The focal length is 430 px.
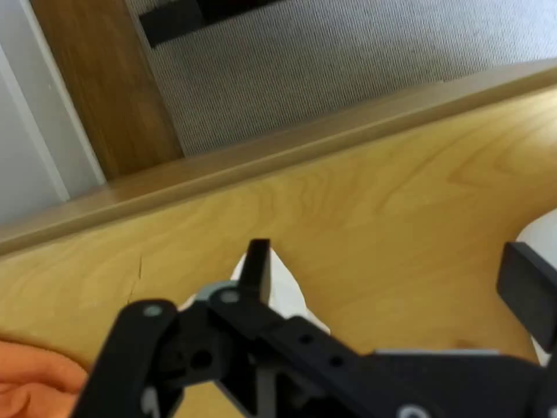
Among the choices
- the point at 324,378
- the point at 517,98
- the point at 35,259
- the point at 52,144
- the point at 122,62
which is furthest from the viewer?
the point at 122,62

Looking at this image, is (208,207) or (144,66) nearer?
(208,207)

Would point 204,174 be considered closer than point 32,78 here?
Yes

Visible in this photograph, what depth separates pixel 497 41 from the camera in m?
1.003

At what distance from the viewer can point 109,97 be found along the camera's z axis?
3.515 ft

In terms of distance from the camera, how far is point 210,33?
1.026 meters

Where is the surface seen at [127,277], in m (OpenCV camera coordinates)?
(-0.135, 0.062, 0.394)

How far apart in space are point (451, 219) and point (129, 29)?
0.946 meters

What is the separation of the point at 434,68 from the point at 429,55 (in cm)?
3.4

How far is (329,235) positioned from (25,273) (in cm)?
27.5

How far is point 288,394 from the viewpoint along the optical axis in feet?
0.333

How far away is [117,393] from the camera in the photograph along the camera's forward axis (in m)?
0.083

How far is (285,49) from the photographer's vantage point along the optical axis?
1.024m

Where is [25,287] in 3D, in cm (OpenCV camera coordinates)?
(-22.8, 7.1, 40.1)

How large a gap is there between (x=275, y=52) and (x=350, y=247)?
0.771 m

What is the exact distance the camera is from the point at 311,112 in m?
1.057

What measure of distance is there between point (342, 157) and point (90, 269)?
24.6cm

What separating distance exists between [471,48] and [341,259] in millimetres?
868

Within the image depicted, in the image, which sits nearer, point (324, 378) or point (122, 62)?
point (324, 378)

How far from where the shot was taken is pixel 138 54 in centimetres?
104.7

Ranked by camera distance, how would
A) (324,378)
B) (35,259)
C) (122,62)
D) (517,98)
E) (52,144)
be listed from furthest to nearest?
(122,62) > (52,144) > (35,259) > (517,98) > (324,378)

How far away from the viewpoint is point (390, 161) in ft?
1.169

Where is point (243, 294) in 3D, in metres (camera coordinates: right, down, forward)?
(-0.010, 0.023, 0.118)
